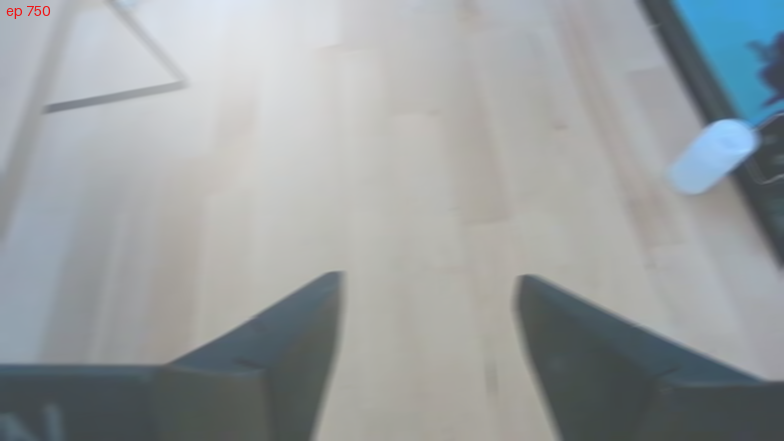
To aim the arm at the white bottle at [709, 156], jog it 0.222 metres right and 0.004 metres up.
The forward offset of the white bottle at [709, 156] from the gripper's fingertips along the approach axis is 0.194 metres.
